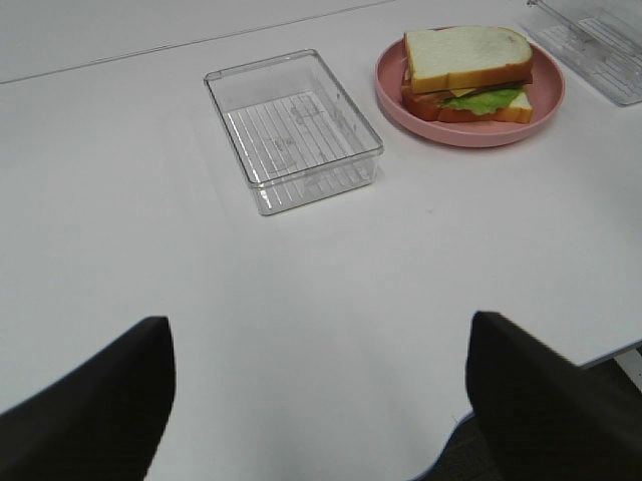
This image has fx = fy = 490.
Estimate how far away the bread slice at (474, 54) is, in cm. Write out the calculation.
Physical size: about 13.2 cm
Opposite edges: (409, 62), (530, 49)
Apparent size = sqrt((530 - 409)^2 + (62 - 49)^2) = 122 px
Distance from the camera = focal length * physical size / apparent size = 490 * 13.2 / 122 = 53.0 cm
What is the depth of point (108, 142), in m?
0.551
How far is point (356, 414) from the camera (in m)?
0.350
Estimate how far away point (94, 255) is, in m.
0.449
